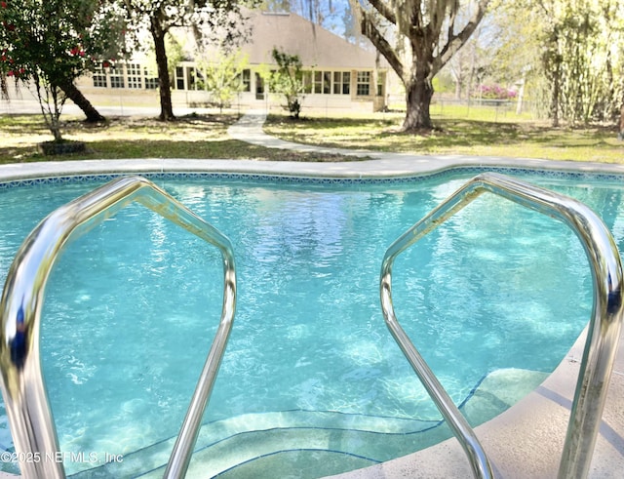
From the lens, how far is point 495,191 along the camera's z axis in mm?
1429

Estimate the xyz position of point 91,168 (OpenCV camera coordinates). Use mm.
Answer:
(-3359, -1082, 7785)

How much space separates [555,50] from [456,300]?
15.2m

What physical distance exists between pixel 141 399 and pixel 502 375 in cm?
208

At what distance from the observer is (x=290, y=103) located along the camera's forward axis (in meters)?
19.1

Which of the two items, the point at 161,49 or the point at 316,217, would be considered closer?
the point at 316,217

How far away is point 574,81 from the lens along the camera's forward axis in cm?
1605

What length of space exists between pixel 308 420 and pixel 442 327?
1.46 meters

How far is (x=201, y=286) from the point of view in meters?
4.29

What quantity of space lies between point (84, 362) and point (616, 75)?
55.9 ft

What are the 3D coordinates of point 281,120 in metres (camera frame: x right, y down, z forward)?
(-1.14, -4.40, 18.94)

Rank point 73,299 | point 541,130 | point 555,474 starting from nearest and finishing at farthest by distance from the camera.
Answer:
point 555,474 < point 73,299 < point 541,130

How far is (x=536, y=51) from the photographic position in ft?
62.0

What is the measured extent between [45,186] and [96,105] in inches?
717

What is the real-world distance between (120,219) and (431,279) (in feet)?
11.9

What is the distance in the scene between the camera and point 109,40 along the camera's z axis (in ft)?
31.0

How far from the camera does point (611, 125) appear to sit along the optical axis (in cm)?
1576

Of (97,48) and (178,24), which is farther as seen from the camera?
(178,24)

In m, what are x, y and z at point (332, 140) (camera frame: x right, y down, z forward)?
(0.53, -2.49, 12.92)

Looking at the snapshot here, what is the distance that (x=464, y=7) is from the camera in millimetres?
15320

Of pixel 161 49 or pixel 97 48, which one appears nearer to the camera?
pixel 97 48

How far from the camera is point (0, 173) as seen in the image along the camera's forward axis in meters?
7.17

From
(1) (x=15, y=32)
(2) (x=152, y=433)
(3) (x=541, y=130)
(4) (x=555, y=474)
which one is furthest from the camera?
(3) (x=541, y=130)
